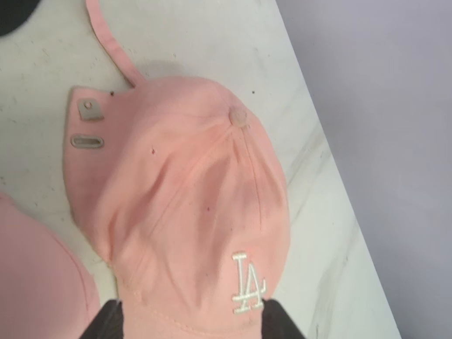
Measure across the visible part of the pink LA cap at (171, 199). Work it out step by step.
Physical size ≈ 16.9 cm
Edges: (69, 200), (286, 198)
Size in pixels = √((286 − 69)² + (200 − 198)²) = 217 px
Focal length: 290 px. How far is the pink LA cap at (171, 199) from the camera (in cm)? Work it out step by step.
Depth = focal length × physical size ÷ size in pixels = 290 × 16.9 ÷ 217 = 22.6 cm
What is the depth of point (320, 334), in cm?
33.4
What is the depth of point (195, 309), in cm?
19.8
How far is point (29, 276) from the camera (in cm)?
13.5
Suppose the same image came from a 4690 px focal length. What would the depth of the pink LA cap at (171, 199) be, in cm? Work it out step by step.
Depth = focal length × physical size ÷ size in pixels = 4690 × 16.9 ÷ 217 = 365.3 cm
